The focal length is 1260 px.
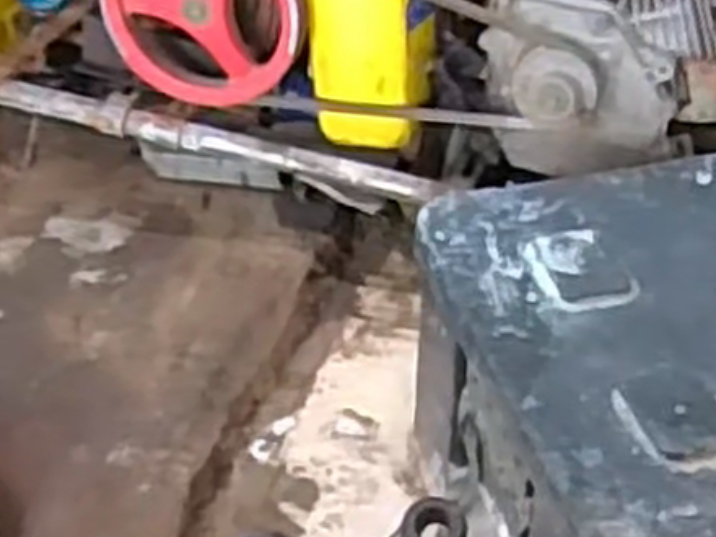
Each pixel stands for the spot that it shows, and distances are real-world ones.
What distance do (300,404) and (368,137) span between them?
26.5 cm

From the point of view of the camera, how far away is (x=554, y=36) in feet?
3.47

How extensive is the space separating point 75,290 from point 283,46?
289 millimetres

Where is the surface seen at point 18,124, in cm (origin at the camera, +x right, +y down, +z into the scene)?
(-32.1, -13.8, 123.1)

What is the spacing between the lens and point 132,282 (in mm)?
1168

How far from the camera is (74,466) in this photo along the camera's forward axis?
0.99 metres

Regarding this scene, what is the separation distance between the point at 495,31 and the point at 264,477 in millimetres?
435

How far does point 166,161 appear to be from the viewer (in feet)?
4.20

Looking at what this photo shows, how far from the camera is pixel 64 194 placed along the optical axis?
4.170ft

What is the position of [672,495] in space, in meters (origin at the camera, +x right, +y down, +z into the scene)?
(0.183, 0.132, 0.717)

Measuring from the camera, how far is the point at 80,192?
4.172 ft

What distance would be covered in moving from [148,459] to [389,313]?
0.903 ft

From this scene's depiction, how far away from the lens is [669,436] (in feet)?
2.47

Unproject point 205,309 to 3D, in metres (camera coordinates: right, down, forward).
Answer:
(-0.133, 0.036, 1.135)

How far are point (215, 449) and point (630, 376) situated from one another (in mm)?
374

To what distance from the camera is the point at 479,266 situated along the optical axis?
875 mm

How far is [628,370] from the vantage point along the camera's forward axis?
2.637ft
